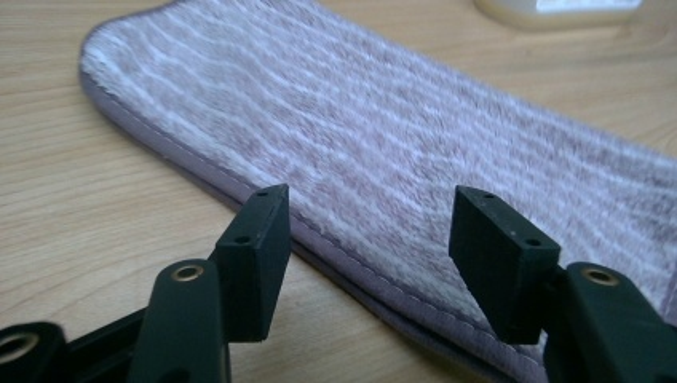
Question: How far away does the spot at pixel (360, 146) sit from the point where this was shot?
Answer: Close to 17.2 centimeters.

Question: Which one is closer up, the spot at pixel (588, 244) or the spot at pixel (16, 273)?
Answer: The spot at pixel (16, 273) is closer to the camera.

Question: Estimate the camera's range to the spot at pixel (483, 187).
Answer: Approximately 16.7 centimeters.

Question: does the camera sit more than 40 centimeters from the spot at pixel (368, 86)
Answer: no

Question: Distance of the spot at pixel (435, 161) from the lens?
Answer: Approximately 17.1 centimeters.

